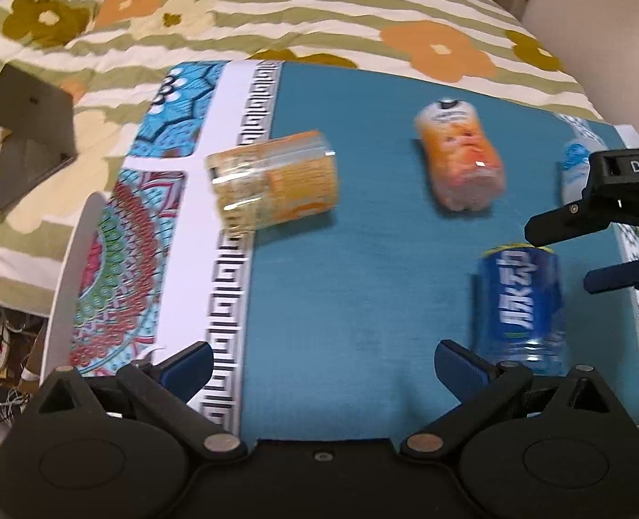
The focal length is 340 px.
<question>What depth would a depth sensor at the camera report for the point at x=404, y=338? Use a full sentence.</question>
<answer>The picture puts the point at x=404, y=338 at a depth of 9.0 inches.</answer>
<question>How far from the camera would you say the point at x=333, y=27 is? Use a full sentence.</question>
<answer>The camera sees the point at x=333, y=27 at a depth of 26.3 inches.</answer>
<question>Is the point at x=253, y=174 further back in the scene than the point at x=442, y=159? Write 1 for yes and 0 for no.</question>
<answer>0</answer>
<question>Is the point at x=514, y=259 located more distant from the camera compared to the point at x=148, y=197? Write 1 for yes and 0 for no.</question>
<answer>0</answer>
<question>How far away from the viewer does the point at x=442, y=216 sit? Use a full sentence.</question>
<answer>The estimated depth of the point at x=442, y=216 from the camera is 10.6 inches.</answer>
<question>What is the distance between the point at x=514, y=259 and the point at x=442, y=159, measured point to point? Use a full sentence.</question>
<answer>distance from the point at x=514, y=259 to the point at x=442, y=159 is roughly 3.6 inches</answer>
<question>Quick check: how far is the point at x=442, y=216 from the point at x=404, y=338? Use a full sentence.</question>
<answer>Measured point to point, the point at x=442, y=216 and the point at x=404, y=338 are 4.2 inches apart.</answer>
